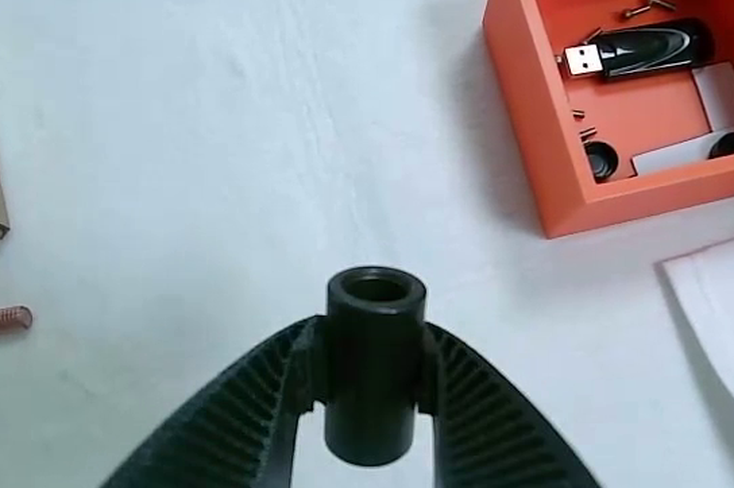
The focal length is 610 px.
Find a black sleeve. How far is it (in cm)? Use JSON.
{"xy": [375, 392], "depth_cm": 13.2}
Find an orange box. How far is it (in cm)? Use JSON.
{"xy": [541, 103], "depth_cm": 21.3}
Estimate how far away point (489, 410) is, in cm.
10.5
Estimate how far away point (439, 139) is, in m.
0.252
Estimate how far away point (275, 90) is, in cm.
25.9
